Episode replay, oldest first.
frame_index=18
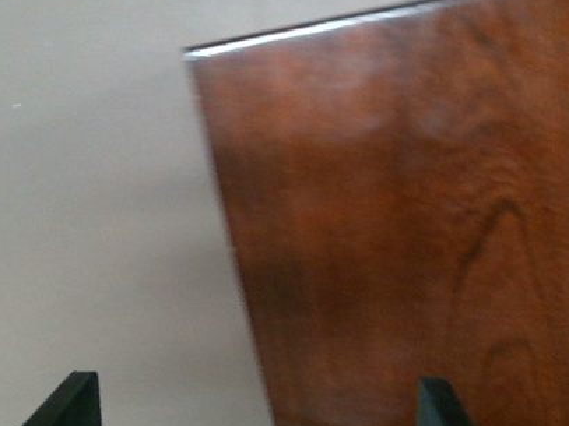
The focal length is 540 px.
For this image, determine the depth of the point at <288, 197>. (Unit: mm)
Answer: 303
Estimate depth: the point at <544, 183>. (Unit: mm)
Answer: 302
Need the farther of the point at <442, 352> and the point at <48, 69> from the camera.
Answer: point at <48, 69>
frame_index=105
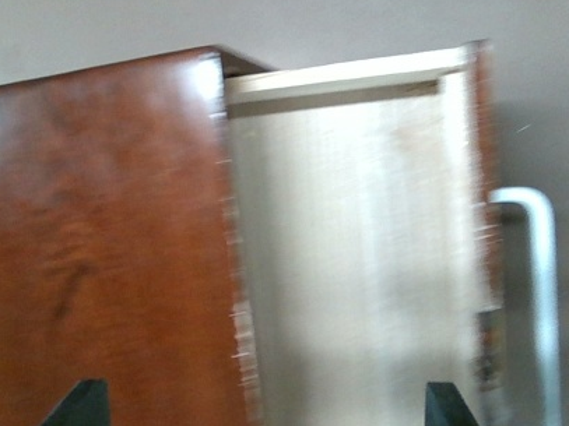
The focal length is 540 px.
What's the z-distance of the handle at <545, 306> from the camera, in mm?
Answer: 452
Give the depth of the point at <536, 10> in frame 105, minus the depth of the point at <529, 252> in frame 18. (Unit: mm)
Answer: 117
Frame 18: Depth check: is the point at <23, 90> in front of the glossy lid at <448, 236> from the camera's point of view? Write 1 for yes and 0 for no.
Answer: 0
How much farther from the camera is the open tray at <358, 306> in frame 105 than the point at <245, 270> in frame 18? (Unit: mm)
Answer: 55
